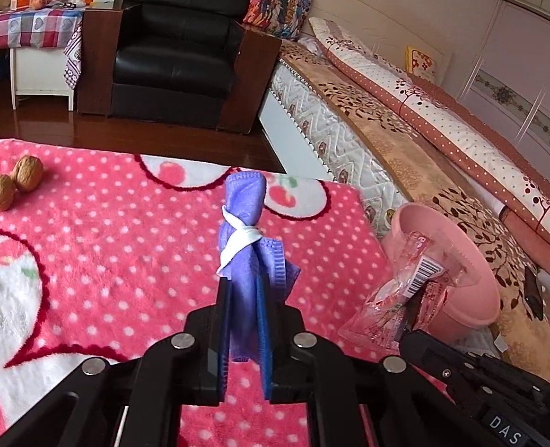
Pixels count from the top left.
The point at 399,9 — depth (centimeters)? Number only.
161.1
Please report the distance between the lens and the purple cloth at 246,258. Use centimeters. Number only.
13.1
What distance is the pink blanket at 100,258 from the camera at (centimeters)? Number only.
20.8
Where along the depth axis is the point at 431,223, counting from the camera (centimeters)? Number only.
44.3
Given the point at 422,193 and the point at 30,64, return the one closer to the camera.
point at 422,193
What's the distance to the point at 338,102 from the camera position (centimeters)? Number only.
84.8
